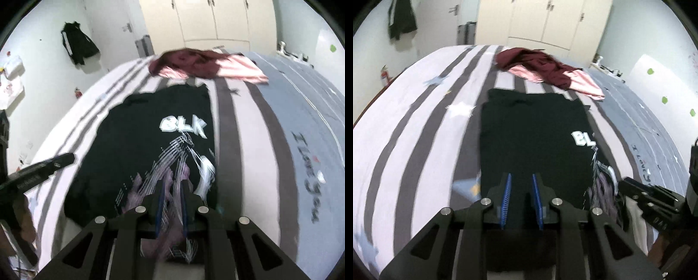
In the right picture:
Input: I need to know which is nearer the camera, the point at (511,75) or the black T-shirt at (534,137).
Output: The black T-shirt at (534,137), by the look of it.
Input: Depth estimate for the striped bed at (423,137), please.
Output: Its depth is about 21.3 centimeters.
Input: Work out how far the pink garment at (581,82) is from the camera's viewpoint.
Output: I'd estimate 50.0 centimeters.
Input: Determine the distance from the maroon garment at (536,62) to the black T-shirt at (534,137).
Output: About 35.6 centimeters apart.
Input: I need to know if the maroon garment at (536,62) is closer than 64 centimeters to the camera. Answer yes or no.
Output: Yes
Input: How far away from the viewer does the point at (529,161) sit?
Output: It's about 20.3 centimeters away.
